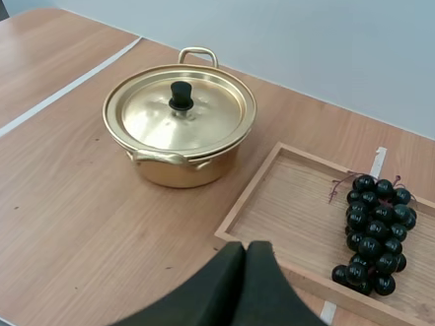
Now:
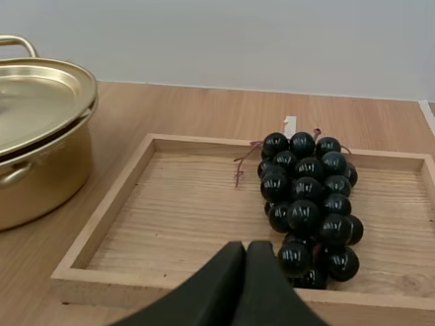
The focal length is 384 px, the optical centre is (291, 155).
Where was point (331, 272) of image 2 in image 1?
[376, 288]
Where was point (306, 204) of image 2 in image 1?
[373, 241]
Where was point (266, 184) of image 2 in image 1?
[352, 216]
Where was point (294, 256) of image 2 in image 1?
[356, 272]
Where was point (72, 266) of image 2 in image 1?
[225, 231]
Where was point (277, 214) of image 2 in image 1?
[353, 238]
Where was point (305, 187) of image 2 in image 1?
[376, 228]
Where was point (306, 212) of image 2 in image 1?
[371, 246]
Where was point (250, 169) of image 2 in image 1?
[342, 190]
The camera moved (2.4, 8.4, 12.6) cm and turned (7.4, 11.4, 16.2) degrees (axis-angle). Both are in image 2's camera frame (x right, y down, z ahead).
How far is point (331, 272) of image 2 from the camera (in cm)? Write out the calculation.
Same point in image 1: (376, 288)
Lens distortion: small
With the camera's turn undone = (376, 288) rotated by (-7.4, -11.4, -16.2) degrees = (342, 321)
Shift in y = 321 - 272 = 49 px
Pixels from centre = 321 - 155 = 166 px
Depth = (focal length * move down - pixels from centre * move ahead) / shift = (384 * 8.4 - 166 * 12.6) / 49 = (3225.6 - 2091.6) / 49 = 1134 / 49 = 23.1 cm
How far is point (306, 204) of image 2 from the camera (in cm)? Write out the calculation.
Same point in image 1: (373, 241)
Lens distortion: small
With the camera's turn undone = (373, 241) rotated by (-7.4, -11.4, -16.2) degrees = (325, 275)
Shift in y = 275 - 204 = 71 px
Pixels from centre = 275 - 155 = 120 px
Depth = (focal length * move down - pixels from centre * move ahead) / shift = (384 * 8.4 - 120 * 12.6) / 71 = (3225.6 - 1512) / 71 = 1713.6 / 71 = 24.1 cm
